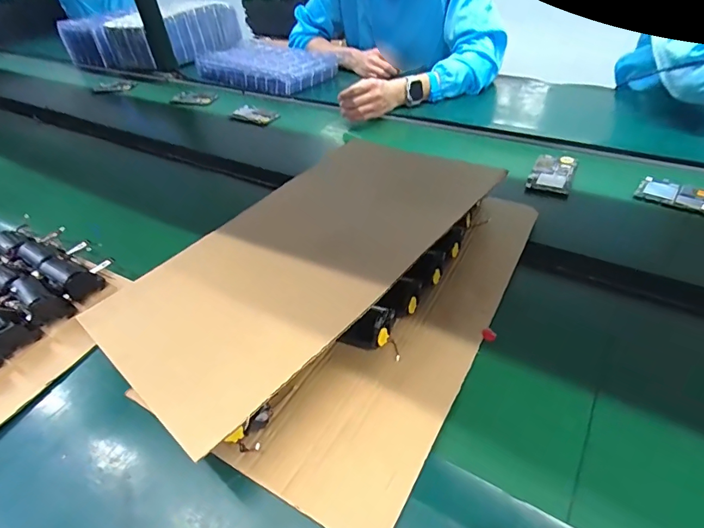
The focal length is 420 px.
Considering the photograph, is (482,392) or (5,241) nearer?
(482,392)

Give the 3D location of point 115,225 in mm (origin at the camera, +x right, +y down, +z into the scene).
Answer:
(-449, -74, 802)

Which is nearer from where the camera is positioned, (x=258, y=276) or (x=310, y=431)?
(x=310, y=431)

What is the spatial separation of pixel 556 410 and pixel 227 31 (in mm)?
1385

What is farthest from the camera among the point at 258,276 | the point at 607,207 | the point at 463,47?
the point at 463,47

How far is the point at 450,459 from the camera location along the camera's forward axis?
375mm

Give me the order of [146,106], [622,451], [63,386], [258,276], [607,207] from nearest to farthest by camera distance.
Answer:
[622,451] → [63,386] → [258,276] → [607,207] → [146,106]

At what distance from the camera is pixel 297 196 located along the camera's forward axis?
2.053ft

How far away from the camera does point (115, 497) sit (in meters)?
0.391

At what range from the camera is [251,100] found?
109.4 cm

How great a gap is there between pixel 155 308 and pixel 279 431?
0.242 meters

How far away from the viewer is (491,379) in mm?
439

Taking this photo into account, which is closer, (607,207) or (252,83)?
(607,207)

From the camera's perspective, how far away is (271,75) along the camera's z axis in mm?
1003

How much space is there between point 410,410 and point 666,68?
83.1 centimetres

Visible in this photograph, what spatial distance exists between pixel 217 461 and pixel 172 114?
1.206 m

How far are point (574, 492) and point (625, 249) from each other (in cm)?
43.7

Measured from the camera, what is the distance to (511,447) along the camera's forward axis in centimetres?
38.6

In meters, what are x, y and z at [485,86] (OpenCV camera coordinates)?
(0.316, -0.420, 1.001)

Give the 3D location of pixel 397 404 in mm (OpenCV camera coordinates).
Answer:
(45, 139, 417)

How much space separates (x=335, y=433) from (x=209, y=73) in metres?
1.061

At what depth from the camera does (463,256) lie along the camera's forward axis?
0.573 meters

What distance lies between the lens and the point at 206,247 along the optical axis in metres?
0.582
